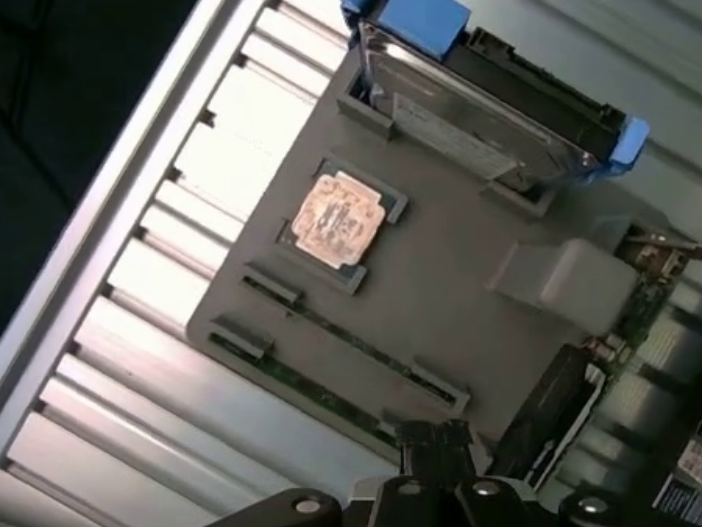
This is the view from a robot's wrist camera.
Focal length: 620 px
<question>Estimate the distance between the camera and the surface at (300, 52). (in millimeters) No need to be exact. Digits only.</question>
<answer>365</answer>
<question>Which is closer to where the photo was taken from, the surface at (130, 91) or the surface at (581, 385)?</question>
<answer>surface at (581, 385)</answer>
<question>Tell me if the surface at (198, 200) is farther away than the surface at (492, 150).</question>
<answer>Yes</answer>
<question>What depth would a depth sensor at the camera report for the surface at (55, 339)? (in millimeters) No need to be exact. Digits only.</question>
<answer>382</answer>
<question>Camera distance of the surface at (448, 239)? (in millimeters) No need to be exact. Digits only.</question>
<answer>355</answer>
